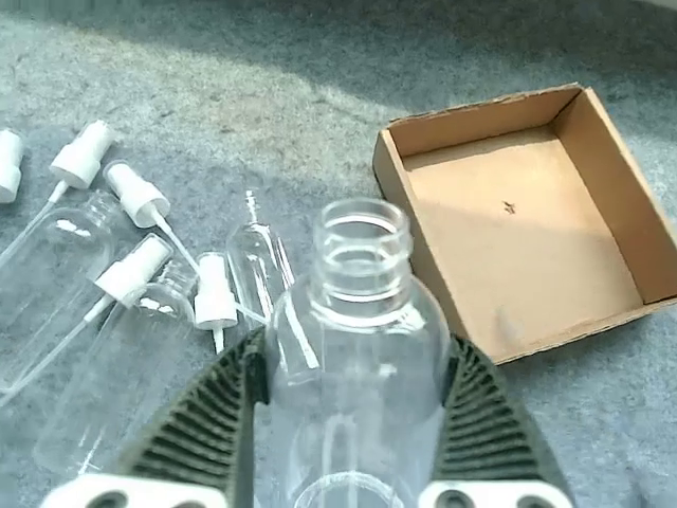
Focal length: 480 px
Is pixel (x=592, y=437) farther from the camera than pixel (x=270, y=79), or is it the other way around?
Pixel (x=270, y=79) is more distant.
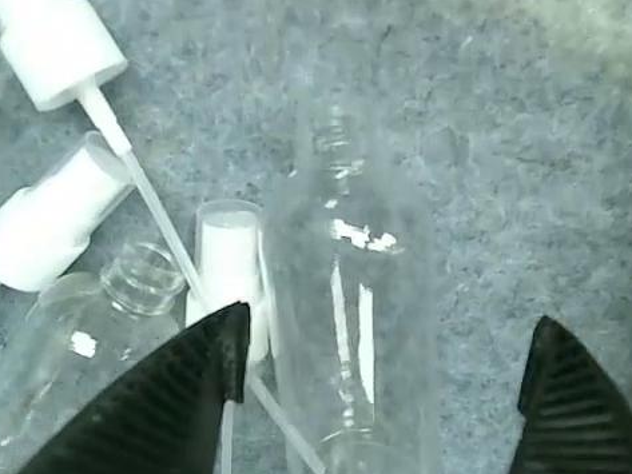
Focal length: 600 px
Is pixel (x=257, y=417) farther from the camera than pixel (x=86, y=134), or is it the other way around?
Pixel (x=257, y=417) is more distant.
